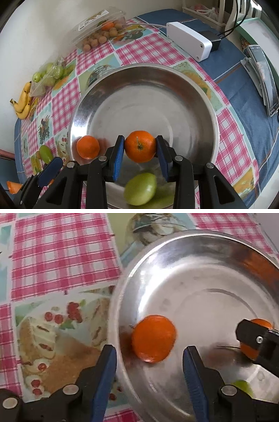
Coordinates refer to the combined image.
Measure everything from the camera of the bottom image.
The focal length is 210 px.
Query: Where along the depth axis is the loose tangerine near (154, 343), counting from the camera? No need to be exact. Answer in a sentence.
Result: The depth is 16 cm.
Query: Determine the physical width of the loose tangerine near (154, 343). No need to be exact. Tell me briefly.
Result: Something like 3 cm.
